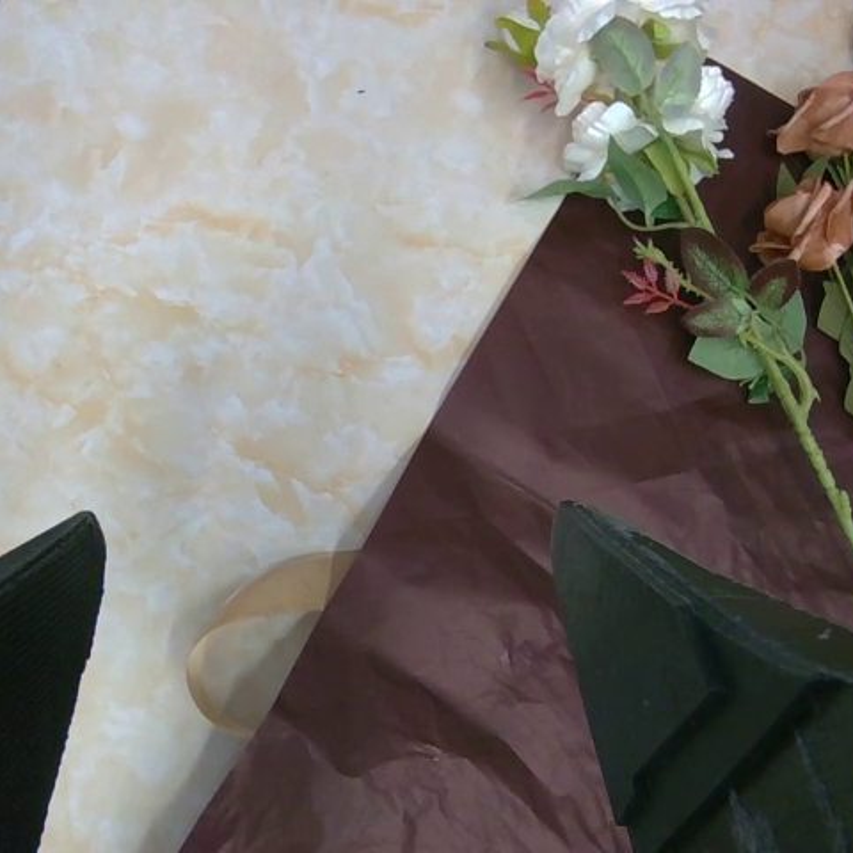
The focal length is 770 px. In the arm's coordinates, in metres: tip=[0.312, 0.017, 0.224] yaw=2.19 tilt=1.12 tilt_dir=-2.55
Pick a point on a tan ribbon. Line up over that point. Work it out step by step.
Tan ribbon: at (295, 585)
Where the gripper would land: (311, 580)
Offset right in the image ≈ -0.008 m
Offset up in the image ≈ -0.002 m
Image right, in the arm's axes = (cos(yaw), sin(yaw)) = (cos(2.19), sin(2.19)) = (-0.580, 0.814)
Image up, in the arm's axes = (-sin(yaw), cos(yaw)) = (-0.814, -0.580)
Move = offset right * image right + offset up * image up = -0.008 * (-0.580, 0.814) + (-0.002) * (-0.814, -0.580) = (0.006, -0.005) m
New position = tip + move = (0.312, 0.017) + (0.006, -0.005) = (0.318, 0.012) m
Length of the move = sqrt(0.006^2 + (-0.005)^2) = 0.008 m
Lined up before moving (within 0.02 m)? 0.008 < 0.02, so yes
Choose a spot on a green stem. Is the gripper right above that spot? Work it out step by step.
Green stem: at (836, 493)
Where the gripper would land: (311, 580)
Offset right in the image ≈ 0.242 m
Offset up in the image ≈ 0.038 m
Image right, in the arm's axes = (cos(yaw), sin(yaw)) = (cos(2.19), sin(2.19)) = (-0.580, 0.814)
Image up, in the arm's axes = (-sin(yaw), cos(yaw)) = (-0.814, -0.580)
Move = offset right * image right + offset up * image up = 0.242 * (-0.580, 0.814) + 0.038 * (-0.814, -0.580) = (-0.171, 0.175) m
New position = tip + move = (0.312, 0.017) + (-0.171, 0.175) = (0.141, 0.192) m
Length of the move = sqrt((-0.171)^2 + 0.175^2) = 0.245 m
Lined up (within 0.02 m)? 0.245 >= 0.02, so no
